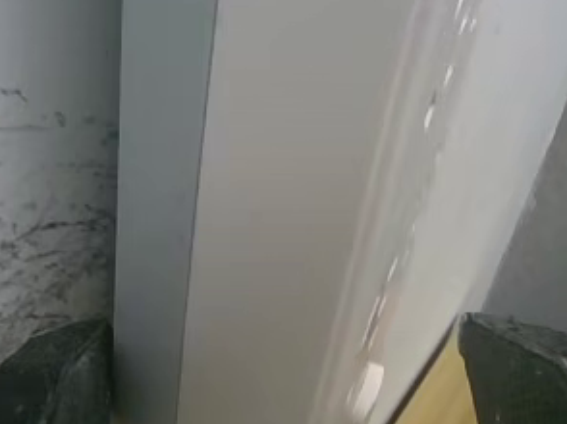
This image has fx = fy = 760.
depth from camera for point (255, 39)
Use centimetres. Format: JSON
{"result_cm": 6.9}
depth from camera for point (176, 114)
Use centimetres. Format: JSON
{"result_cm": 7.4}
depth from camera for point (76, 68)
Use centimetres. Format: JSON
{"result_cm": 8.6}
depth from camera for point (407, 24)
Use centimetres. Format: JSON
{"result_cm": 7.4}
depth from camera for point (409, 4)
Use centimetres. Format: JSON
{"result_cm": 7.4}
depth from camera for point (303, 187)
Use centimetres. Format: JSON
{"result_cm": 7.4}
